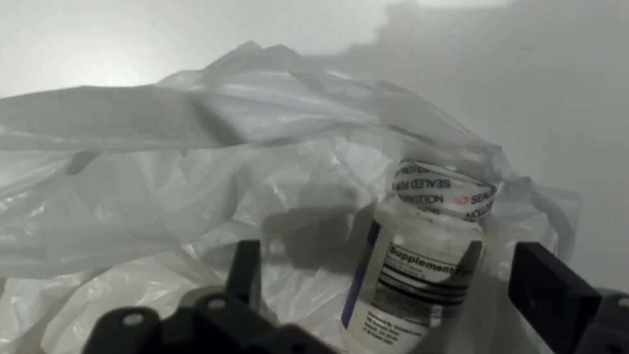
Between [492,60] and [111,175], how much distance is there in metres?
0.170

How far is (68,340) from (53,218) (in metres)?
0.082

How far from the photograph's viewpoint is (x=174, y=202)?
0.183 m

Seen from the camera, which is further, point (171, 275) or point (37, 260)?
point (171, 275)

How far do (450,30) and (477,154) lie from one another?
0.202 ft

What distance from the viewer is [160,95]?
165mm

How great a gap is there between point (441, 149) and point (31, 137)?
14.5cm

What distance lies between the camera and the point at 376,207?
202 millimetres

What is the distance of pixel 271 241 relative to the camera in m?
0.214

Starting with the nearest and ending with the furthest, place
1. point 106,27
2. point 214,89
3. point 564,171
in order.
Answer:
1. point 214,89
2. point 106,27
3. point 564,171

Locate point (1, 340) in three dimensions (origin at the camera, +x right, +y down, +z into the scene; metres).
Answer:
(-0.139, 0.073, 0.202)

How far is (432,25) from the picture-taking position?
210 mm

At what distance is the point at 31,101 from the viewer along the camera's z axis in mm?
155

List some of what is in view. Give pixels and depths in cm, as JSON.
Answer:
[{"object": "white supplement bottle", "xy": [411, 266], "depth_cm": 17.9}]

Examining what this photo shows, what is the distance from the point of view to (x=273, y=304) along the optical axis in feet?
0.729

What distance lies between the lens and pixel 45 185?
173 millimetres

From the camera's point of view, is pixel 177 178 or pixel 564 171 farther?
pixel 564 171

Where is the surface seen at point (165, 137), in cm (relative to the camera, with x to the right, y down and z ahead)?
(-5.2, -1.4, 16.3)
